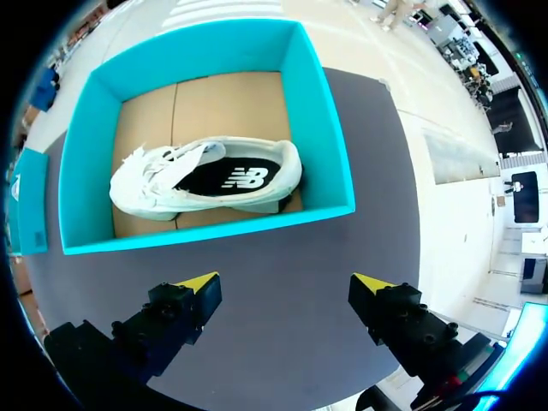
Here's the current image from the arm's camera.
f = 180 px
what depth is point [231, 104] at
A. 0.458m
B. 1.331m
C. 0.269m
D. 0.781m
C.
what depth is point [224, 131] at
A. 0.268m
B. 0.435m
A.
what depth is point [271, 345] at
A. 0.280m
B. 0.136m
A.
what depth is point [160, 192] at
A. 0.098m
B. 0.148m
B.
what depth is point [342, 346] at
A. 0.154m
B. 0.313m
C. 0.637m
B.
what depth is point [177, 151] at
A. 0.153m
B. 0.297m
A.
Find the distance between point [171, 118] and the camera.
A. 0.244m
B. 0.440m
A.
